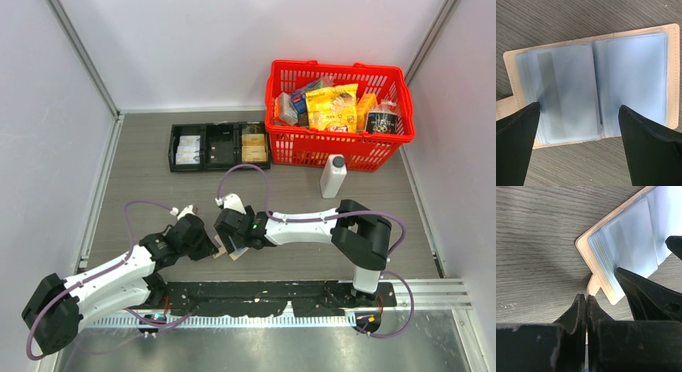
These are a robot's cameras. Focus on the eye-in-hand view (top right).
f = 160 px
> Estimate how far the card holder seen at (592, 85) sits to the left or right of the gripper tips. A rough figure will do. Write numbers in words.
Thirteen millimetres right
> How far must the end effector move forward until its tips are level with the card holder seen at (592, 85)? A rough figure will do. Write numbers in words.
Thirteen millimetres
